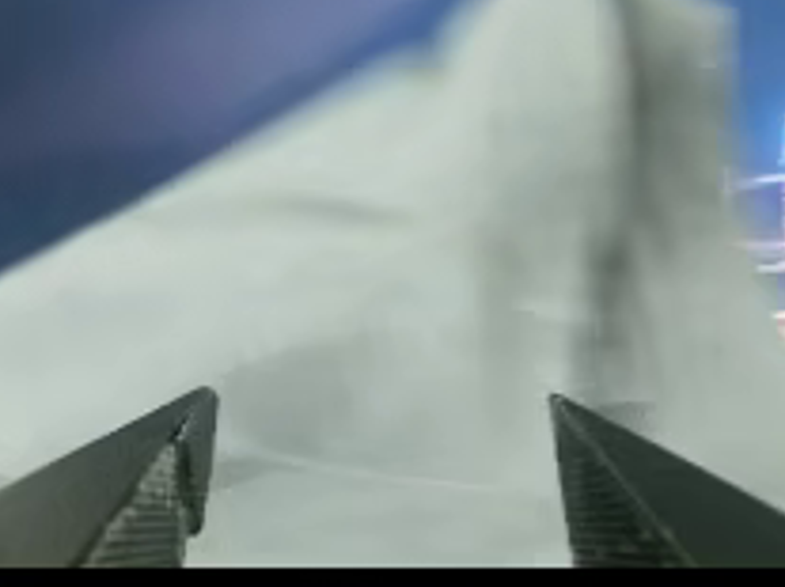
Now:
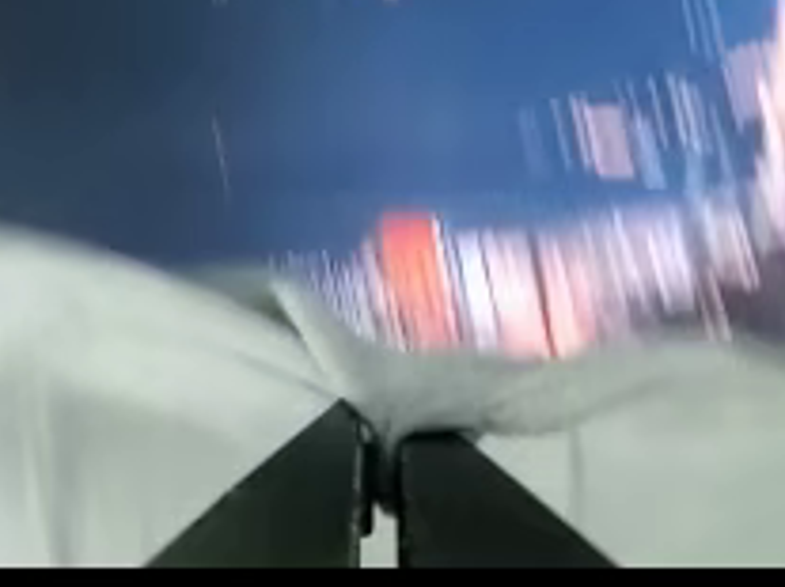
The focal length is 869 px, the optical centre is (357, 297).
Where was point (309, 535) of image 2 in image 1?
on the gripper
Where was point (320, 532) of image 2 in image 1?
on the gripper
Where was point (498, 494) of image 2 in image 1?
on the gripper
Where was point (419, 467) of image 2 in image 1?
on the gripper
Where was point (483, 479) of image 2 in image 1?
on the gripper
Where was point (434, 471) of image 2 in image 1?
on the gripper
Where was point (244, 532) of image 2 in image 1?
on the gripper
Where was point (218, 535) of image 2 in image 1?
on the gripper
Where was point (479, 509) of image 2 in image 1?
on the gripper
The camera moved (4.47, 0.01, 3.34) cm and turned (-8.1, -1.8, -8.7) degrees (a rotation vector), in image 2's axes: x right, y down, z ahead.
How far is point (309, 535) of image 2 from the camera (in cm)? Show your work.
Match in image 1: it moves with the camera, so can't triangulate
Estimated depth ≈ 10.5 cm
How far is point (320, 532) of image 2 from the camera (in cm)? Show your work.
Match in image 1: it moves with the camera, so can't triangulate
Estimated depth ≈ 10.7 cm
